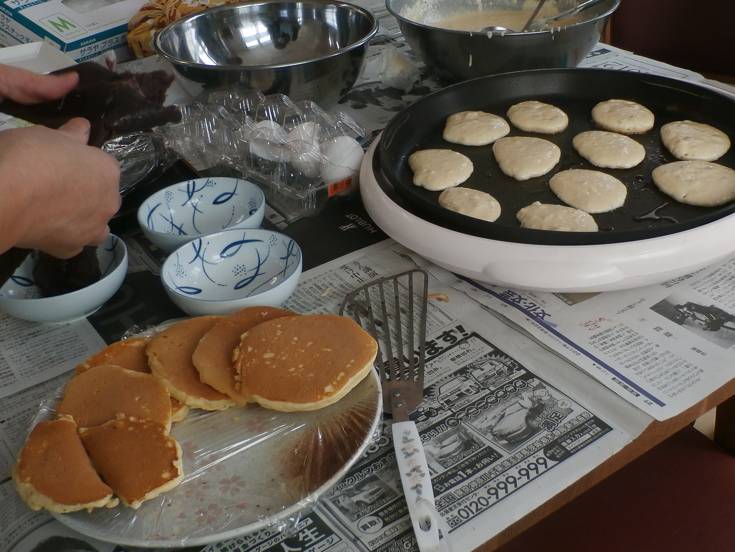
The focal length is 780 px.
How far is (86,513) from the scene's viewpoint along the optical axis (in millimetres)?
594

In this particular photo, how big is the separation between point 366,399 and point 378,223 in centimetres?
28

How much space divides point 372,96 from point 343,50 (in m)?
0.17

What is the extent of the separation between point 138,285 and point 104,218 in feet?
0.44

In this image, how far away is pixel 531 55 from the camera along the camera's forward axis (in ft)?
3.73

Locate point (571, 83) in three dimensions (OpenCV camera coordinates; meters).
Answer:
(0.29, -0.28, 1.11)

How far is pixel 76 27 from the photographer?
1529 mm

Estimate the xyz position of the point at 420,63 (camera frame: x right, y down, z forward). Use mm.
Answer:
(94, -368, 1373)

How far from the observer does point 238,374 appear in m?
0.66

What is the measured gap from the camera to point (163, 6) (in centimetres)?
146

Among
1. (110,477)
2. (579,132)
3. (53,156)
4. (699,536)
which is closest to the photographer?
(110,477)

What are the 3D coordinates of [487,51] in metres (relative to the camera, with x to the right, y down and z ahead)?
(0.18, -0.32, 1.13)

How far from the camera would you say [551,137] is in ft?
3.46

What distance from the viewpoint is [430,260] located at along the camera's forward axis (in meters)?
0.87

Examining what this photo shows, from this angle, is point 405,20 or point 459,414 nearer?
point 459,414

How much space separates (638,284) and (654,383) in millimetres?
128

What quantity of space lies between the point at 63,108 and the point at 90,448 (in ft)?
1.46

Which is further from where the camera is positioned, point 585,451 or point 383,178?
point 383,178

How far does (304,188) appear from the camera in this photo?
1.00 metres

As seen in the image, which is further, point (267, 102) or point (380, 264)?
point (267, 102)

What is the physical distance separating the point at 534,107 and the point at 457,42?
155mm

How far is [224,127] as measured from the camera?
1.07 metres

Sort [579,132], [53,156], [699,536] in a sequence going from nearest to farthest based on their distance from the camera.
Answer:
1. [53,156]
2. [699,536]
3. [579,132]
